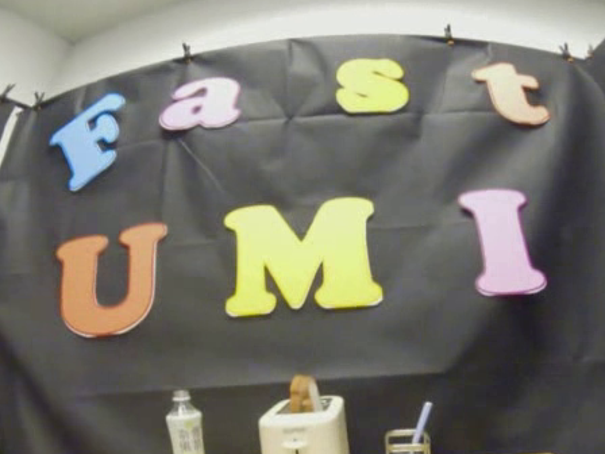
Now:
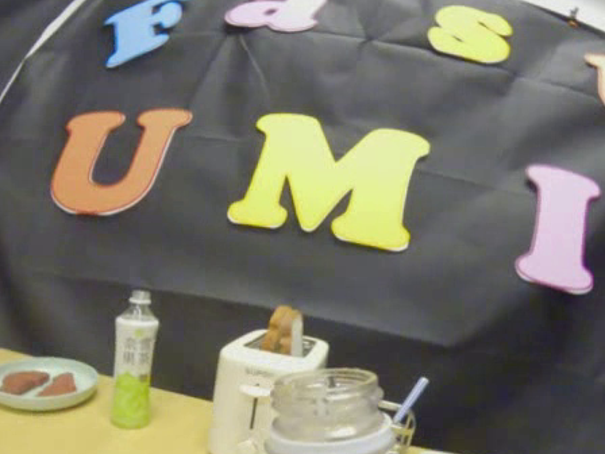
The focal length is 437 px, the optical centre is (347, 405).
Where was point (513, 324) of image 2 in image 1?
[492, 337]
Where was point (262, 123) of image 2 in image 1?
[229, 221]
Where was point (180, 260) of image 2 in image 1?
[198, 358]
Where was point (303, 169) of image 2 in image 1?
[276, 255]
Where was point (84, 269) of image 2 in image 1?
[116, 385]
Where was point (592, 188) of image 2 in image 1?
[517, 197]
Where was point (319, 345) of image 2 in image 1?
[335, 400]
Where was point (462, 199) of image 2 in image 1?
[414, 243]
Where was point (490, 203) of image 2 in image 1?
[438, 239]
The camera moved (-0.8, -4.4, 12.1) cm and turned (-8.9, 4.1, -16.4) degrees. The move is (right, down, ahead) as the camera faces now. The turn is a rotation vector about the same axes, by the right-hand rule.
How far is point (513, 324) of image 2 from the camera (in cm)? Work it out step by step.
In image 1: (492, 337)
Lens distortion: too large to triangulate
Depth ≈ 77.4 cm
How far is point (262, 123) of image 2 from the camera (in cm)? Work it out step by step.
In image 1: (229, 221)
Lens distortion: too large to triangulate
Depth ≈ 66.7 cm
